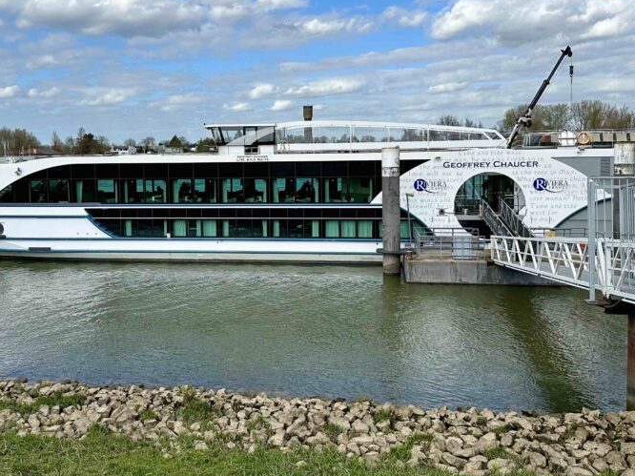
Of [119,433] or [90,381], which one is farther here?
[90,381]

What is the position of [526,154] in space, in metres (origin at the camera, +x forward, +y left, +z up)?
(27.03, -8.37, 3.41)

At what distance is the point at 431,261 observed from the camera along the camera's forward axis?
24.1 meters

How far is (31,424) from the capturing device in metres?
10.4

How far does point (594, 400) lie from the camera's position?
539 inches

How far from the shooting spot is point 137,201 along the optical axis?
29072 mm

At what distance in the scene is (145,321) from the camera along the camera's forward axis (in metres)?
19.2

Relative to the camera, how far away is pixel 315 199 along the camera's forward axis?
28568mm

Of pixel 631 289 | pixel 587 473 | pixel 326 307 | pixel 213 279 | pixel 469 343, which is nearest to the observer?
pixel 587 473

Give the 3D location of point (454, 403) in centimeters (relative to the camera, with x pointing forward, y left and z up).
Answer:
(1327, -263, -318)

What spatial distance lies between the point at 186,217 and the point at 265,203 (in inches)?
146

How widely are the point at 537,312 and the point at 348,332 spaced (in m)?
6.34

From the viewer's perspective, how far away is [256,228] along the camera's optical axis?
2913cm

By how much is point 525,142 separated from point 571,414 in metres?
18.9

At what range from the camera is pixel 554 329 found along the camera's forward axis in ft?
62.1

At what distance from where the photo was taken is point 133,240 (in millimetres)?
28935

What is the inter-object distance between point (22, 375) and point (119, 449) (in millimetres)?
6201

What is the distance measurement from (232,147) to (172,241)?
5014mm

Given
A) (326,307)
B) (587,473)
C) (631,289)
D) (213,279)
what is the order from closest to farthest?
1. (587,473)
2. (631,289)
3. (326,307)
4. (213,279)

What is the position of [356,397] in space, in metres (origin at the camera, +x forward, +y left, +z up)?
(13.45, -0.74, -3.16)

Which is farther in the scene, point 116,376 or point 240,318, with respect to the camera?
point 240,318

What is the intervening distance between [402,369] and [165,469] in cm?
764

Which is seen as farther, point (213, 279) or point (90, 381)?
point (213, 279)
